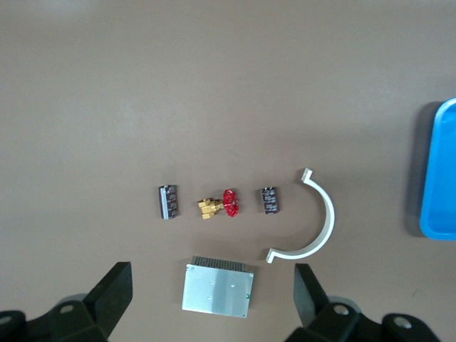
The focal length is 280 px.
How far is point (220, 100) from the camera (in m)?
0.52
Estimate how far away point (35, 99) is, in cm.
52.4
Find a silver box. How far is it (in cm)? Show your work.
Position in the image: (217, 288)
Opposite edges: (184, 282), (250, 291)
Apparent size = √((250 − 184)² + (291 − 282)²) = 67 px
Real size ≈ 12.9 cm
Distance = focal length × real size / apparent size = 280 × 12.9 / 67 = 53.9 cm
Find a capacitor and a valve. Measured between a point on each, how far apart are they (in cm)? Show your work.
Capacitor: pixel (167, 192), depth ≈ 51.7 cm
Valve: pixel (209, 206), depth ≈ 52.4 cm
Offset across the image ≈ 8.4 cm
Depth offset = 52.4 − 51.7 = 0.7 cm
Total distance = √(offset across the image² + depth offset²) = √(8.4² + 0.7²) = 8.4 cm
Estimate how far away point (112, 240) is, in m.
0.56
